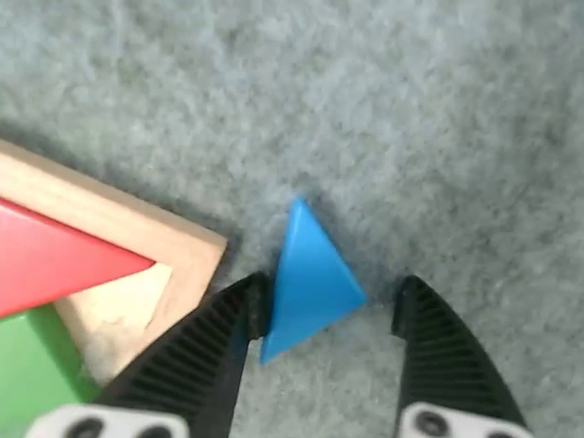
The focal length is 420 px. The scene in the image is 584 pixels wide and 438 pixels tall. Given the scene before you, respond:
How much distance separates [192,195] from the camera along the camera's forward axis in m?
0.109

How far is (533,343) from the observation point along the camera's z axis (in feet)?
0.424

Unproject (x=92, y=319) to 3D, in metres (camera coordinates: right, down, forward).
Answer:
(-0.054, 0.027, 0.114)

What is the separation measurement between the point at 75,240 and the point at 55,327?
28 mm

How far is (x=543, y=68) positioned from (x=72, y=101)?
117 millimetres

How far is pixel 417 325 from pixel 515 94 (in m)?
0.064

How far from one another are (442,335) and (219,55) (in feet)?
0.275

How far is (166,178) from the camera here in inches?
4.22

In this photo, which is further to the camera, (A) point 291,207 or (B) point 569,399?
(B) point 569,399

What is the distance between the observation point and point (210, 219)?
0.365 feet

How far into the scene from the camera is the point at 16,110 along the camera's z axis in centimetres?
10.0

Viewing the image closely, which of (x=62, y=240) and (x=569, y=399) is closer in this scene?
(x=62, y=240)

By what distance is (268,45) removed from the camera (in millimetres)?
100

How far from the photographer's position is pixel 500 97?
108mm

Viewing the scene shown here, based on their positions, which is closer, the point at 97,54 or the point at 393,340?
the point at 97,54

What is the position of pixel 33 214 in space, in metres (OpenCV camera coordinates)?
(-0.061, -0.001, 0.098)

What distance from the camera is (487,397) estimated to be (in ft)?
0.266

